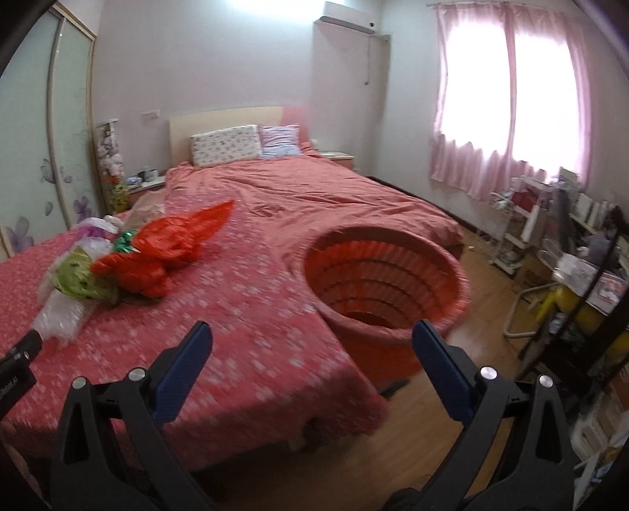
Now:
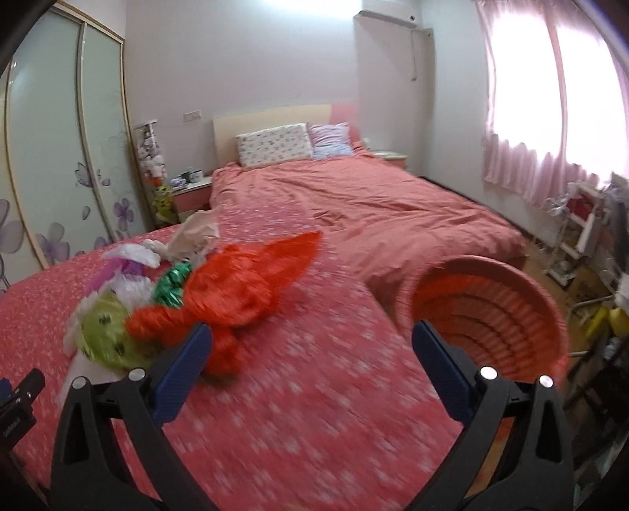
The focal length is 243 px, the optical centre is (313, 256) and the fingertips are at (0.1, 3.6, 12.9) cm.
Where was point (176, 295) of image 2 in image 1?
[128, 249]
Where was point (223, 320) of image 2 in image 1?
[157, 252]
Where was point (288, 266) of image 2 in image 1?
[209, 226]
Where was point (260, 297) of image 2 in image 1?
[184, 242]
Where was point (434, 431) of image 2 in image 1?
[304, 335]
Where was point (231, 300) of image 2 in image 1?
[164, 242]
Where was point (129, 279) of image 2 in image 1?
[93, 239]
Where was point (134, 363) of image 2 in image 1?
[95, 292]
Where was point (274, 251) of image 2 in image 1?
[201, 217]
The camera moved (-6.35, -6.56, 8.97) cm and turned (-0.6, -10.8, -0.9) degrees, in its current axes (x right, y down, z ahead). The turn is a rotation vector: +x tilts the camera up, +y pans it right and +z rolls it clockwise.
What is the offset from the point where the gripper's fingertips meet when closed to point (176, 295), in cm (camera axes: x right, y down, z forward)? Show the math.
Same point in image 1: (128, 249)
Lens distortion: too large to triangulate
Depth ≈ 25.6 cm
Right of the camera ≈ -16.6 cm
Down from the camera ≈ 4.6 cm
From the fingertips = (right, down, depth) - fingertips = (-16.6, 4.6, 25.6) - (0.1, 3.6, 12.9) = (-16.7, 1.0, 12.7) cm
If I closed now, would that point be between the fingertips? no
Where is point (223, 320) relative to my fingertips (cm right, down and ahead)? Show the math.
Same point in image 1: (157, 252)
Lens distortion: too large to triangulate
Depth ≈ 19.7 cm
Right of the camera ≈ -7.9 cm
Down from the camera ≈ 5.5 cm
From the fingertips = (right, down, depth) - fingertips = (-7.9, 5.5, 19.7) - (0.1, 3.6, 12.9) = (-8.0, 1.9, 6.8) cm
If I closed now, would that point be between the fingertips? no
